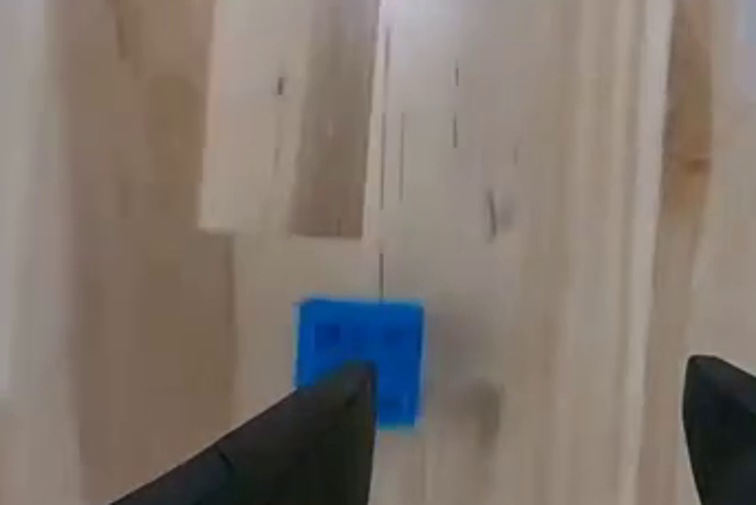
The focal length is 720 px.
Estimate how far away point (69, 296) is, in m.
0.189
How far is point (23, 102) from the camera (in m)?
0.186
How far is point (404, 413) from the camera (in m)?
0.195
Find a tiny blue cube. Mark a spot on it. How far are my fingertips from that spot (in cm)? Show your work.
Where the fingertips would meet: at (538, 394), depth ≈ 11.0 cm
Tiny blue cube: at (351, 329), depth ≈ 19.5 cm
Forward = object depth - fingertip depth = 19.5 - 11.0 = 8.5 cm
Right of the fingertips ≈ -4.3 cm
Down from the fingertips ≈ -0.3 cm
Distance = √(forward² + right² + down²) = √(8.5² + (-4.3)² + (-0.3)²) = 9.5 cm
